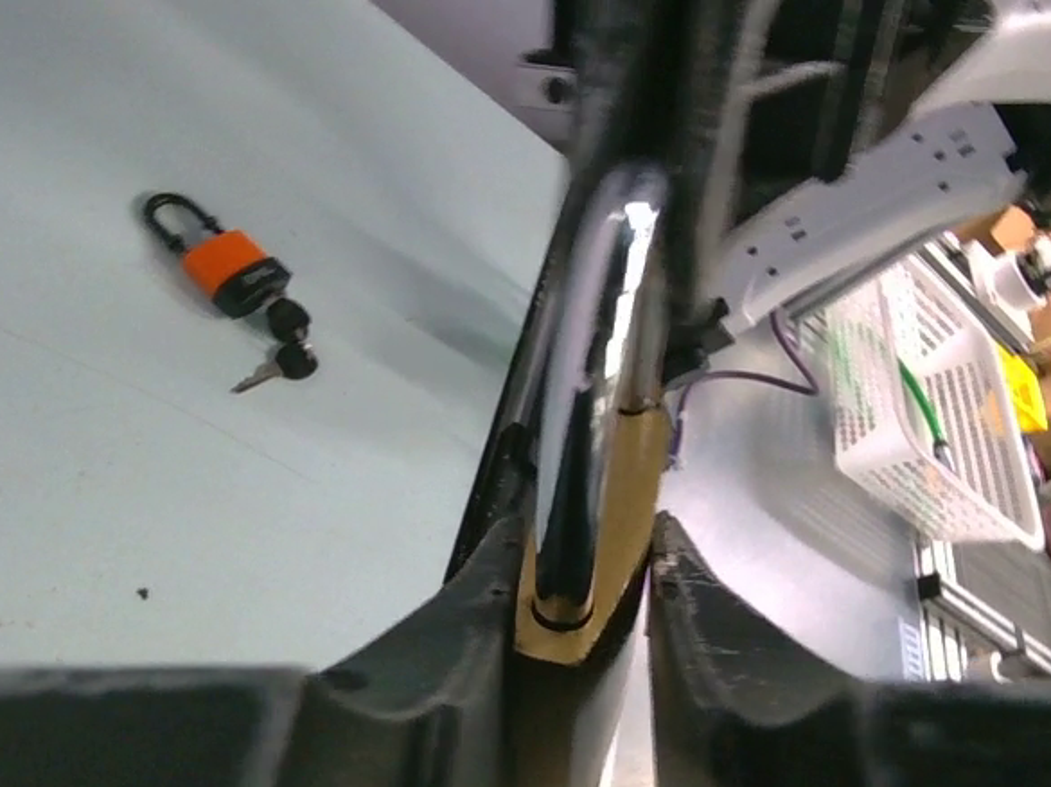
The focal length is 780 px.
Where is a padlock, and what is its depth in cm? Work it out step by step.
Position in the image: (241, 277)
Endpoints: (145, 200), (267, 301)
Size in the image = sqrt((267 - 145)^2 + (301 - 200)^2) = 158 px
True size: about 8.9 cm
Depth = focal length * true size / size in the image = 780 * 8.9 / 158 = 43.9 cm
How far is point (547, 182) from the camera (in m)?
0.71
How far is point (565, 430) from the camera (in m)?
0.09
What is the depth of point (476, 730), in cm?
7.6
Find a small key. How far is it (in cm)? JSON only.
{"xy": [293, 363], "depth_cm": 45.3}
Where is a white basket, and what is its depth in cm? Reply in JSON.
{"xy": [938, 502], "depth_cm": 80.3}
